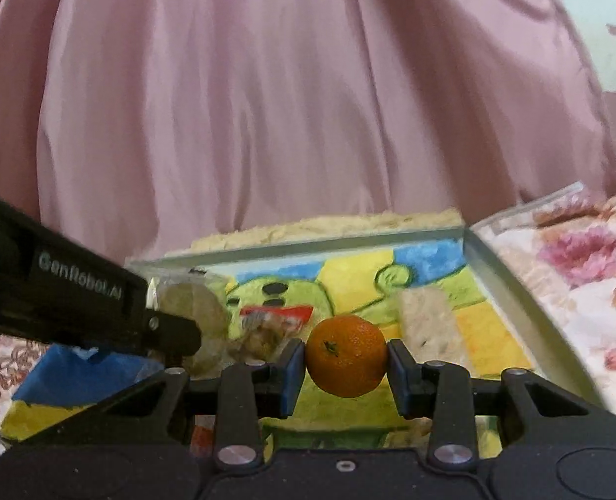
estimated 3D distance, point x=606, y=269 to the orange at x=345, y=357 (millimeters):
302
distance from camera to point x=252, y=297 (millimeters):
330
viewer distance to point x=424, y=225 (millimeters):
505
